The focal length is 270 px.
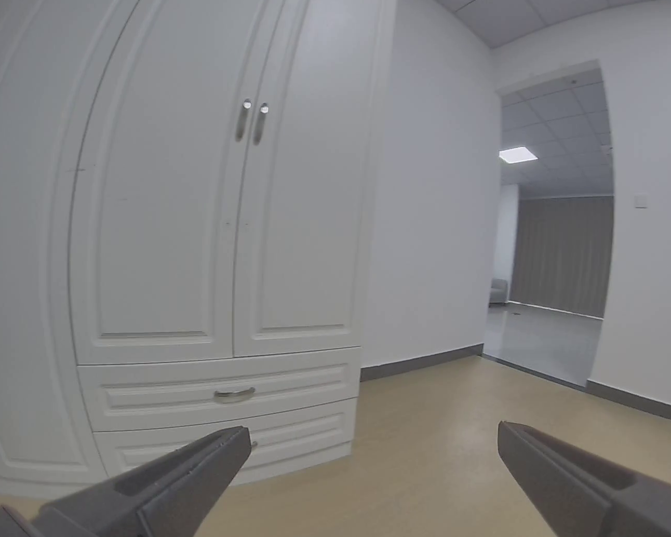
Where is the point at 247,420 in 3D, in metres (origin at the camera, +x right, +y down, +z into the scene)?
(-0.253, 0.415, 0.669)

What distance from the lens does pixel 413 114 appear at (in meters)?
1.53

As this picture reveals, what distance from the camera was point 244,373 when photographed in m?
0.67

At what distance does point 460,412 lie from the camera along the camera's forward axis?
1150mm

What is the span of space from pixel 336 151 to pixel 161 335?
656mm

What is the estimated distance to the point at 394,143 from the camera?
1.48 metres

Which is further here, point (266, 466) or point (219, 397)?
point (266, 466)

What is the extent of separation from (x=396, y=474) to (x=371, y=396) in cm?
58.5

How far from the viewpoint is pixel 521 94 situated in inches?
98.78

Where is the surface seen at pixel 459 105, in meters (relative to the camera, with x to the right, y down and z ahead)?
(0.890, -1.239, 1.730)

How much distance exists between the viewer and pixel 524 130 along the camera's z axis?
10.373 ft

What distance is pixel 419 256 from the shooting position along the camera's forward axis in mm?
1631

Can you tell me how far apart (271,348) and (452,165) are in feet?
5.54

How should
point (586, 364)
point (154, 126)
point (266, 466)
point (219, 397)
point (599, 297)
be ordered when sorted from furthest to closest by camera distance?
point (599, 297)
point (586, 364)
point (266, 466)
point (219, 397)
point (154, 126)

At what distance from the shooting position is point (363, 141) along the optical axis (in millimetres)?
782

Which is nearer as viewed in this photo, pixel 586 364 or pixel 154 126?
pixel 154 126

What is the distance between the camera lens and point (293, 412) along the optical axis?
73.6 centimetres

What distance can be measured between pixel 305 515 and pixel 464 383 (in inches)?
51.47

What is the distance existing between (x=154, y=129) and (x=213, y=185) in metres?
0.20

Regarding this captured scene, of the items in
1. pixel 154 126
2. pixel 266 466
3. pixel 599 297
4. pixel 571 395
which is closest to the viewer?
pixel 154 126

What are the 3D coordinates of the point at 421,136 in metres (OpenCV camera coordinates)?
(0.526, -0.845, 1.570)

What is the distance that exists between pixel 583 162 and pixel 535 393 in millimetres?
4319

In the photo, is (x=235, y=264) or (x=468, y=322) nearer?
(x=235, y=264)
